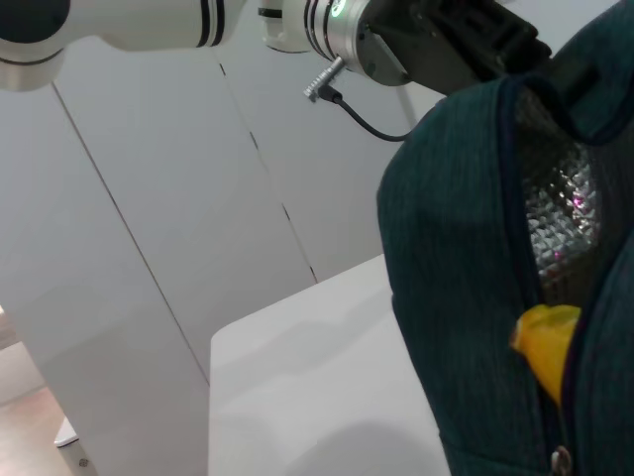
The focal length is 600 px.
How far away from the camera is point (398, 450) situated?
14.75 inches

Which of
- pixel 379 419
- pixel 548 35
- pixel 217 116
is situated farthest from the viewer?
pixel 217 116

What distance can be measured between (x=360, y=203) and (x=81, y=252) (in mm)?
655

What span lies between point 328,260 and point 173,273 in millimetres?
368

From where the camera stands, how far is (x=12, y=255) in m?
1.393

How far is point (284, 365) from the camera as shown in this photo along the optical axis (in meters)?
0.559

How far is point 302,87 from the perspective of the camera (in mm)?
1317

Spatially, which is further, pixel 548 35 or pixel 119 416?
pixel 119 416

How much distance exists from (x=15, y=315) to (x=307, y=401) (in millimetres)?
1193

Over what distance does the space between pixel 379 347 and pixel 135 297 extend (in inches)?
41.10

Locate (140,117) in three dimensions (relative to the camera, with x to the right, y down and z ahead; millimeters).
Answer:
(-402, -268, 1324)

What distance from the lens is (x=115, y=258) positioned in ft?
4.623

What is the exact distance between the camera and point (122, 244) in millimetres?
1401

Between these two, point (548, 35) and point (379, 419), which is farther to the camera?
point (548, 35)

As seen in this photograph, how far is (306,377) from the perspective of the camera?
20.36 inches

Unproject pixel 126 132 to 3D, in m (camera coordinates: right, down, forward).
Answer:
(-0.435, -0.237, 1.331)

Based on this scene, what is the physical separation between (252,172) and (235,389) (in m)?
0.871

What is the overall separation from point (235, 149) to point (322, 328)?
2.687 feet

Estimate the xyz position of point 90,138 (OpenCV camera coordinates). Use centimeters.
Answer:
(-51.3, -22.4, 133.2)

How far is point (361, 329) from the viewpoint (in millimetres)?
574

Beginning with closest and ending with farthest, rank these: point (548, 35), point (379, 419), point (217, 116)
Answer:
point (379, 419)
point (548, 35)
point (217, 116)

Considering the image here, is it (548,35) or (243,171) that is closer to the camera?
(548,35)

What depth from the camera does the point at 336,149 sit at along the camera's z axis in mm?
1357
